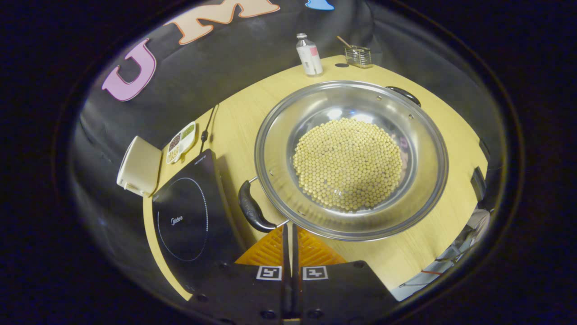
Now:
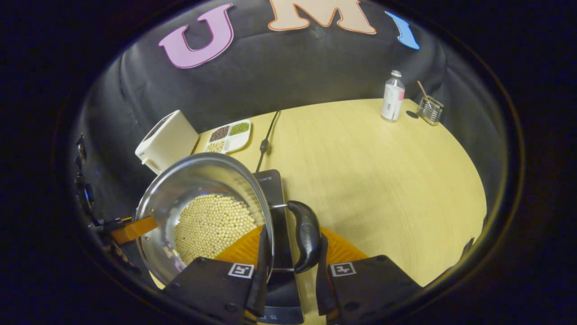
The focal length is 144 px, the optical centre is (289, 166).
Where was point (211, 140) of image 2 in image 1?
[169, 149]
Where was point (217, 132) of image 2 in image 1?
[173, 141]
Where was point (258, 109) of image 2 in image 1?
[200, 110]
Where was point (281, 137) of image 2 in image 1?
[219, 124]
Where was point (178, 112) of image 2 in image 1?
[137, 137]
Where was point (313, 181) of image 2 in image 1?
[248, 149]
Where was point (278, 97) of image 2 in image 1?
[211, 93]
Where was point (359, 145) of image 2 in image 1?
hidden
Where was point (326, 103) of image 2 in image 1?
[255, 83]
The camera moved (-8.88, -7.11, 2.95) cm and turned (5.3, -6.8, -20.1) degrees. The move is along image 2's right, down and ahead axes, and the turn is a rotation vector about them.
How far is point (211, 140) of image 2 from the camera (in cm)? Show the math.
Same point in image 1: (169, 149)
Lens distortion: too large to triangulate
Depth by eye ≈ 43.8 cm
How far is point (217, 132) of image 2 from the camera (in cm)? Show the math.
Same point in image 1: (173, 141)
Lens distortion: too large to triangulate
Depth by eye ≈ 46.0 cm
